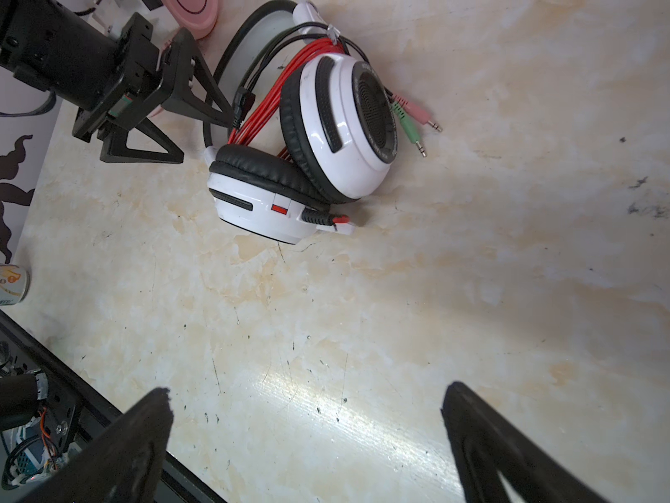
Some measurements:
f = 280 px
(1) Could you check if pixel column 414, row 59 is closer to the camera than 50 centimeters? Return JSON.
Solution: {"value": true}
(2) does pixel column 61, row 475 exceed 3 centimeters in distance from the camera
Return JSON.
Solution: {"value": true}
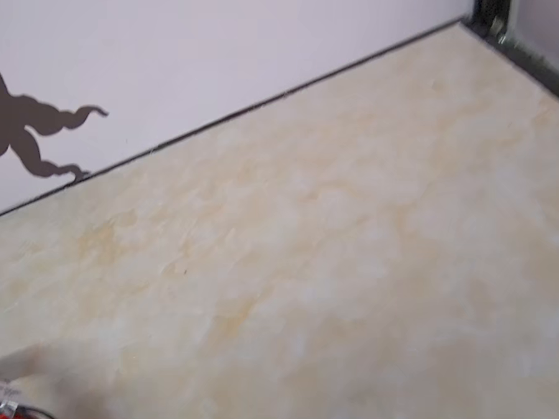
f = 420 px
(3) Could you check if pixel column 89, row 141 is closer to the camera than 33 centimeters? Return JSON.
Solution: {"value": false}
(4) does pixel column 163, row 294 exceed 30 centimeters in distance from the camera
Return JSON.
Solution: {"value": true}
